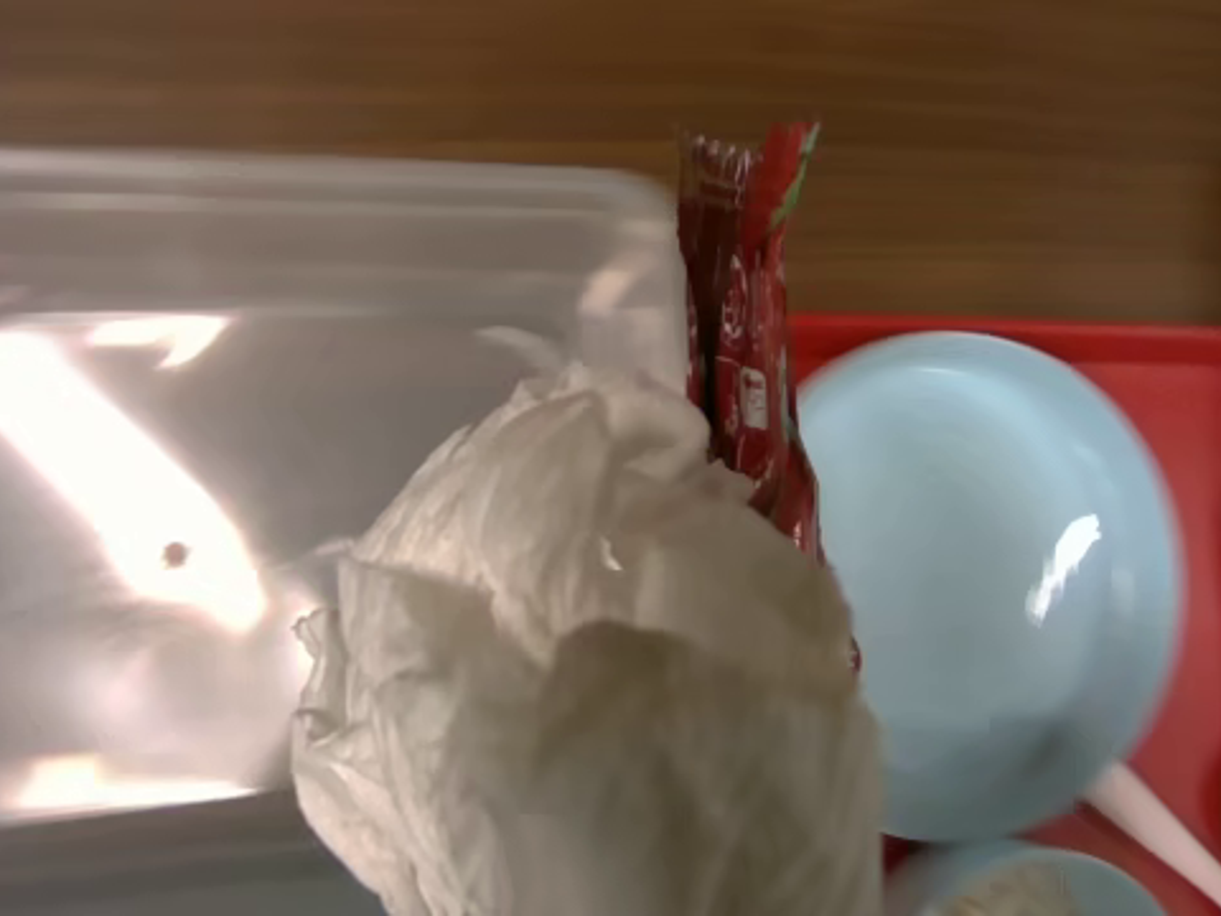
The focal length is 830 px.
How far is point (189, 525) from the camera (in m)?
0.265
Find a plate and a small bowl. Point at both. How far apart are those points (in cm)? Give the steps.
Plate: at (1000, 530), depth ≈ 32.1 cm
Small bowl: at (937, 876), depth ≈ 27.9 cm
Difference in the image plane ≈ 12.1 cm
Depth difference = 32.1 − 27.9 = 4.2 cm
Total distance = √(difference in the image plane² + depth difference²) = √(12.1² + 4.2²) = 12.8 cm
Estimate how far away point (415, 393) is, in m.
0.280
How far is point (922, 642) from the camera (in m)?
0.314
